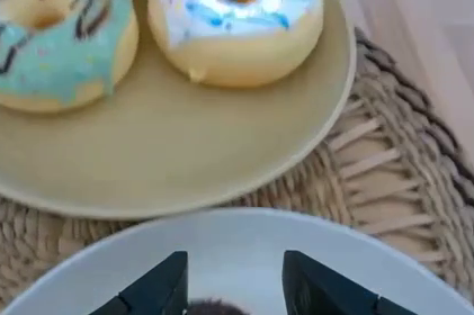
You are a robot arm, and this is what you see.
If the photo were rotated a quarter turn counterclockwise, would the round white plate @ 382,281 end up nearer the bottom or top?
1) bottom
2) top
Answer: 2)
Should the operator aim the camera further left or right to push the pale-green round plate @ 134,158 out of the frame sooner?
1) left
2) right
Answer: 2)
